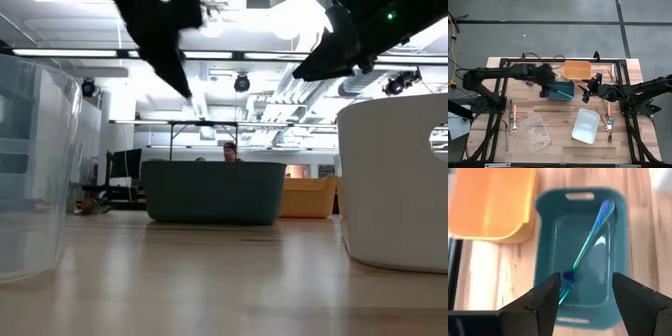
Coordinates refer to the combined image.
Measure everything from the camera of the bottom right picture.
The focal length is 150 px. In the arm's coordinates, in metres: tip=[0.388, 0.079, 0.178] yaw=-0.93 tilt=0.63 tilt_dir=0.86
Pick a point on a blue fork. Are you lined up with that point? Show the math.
Blue fork: pixel (584, 249)
Where the gripper would land, going straight down: (595, 288)
Offset right in the image ≈ -0.018 m
Offset up in the image ≈ 0.073 m
Image right, in the arm's axes = (cos(yaw), sin(yaw)) = (cos(-0.93), sin(-0.93)) = (0.598, -0.802)
Image up, in the arm's axes = (-sin(yaw), cos(yaw)) = (0.802, 0.598)
Move = offset right × image right + offset up × image up = -0.018 × (0.598, -0.802) + 0.073 × (0.802, 0.598) = (0.048, 0.058) m
New position = tip + move = (0.388, 0.079) + (0.048, 0.058) = (0.436, 0.137) m
Distance to move = √(0.048² + 0.058²) = 0.075 m
Lined up (within 0.02 m)? 0.075 ≥ 0.02, so no
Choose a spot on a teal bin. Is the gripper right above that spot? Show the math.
Teal bin: pixel (546, 261)
Where the gripper would land, going straight down: (595, 288)
Offset right in the image ≈ -0.090 m
Offset up in the image ≈ 0.050 m
Image right, in the arm's axes = (cos(yaw), sin(yaw)) = (cos(-0.93), sin(-0.93)) = (0.598, -0.802)
Image up, in the arm's axes = (-sin(yaw), cos(yaw)) = (0.802, 0.598)
Move = offset right × image right + offset up × image up = -0.090 × (0.598, -0.802) + 0.050 × (0.802, 0.598) = (-0.014, 0.102) m
New position = tip + move = (0.388, 0.079) + (-0.014, 0.102) = (0.374, 0.181) m
Distance to move = √((-0.014)² + 0.102²) = 0.103 m
Lined up (within 0.02 m)? 0.103 ≥ 0.02, so no
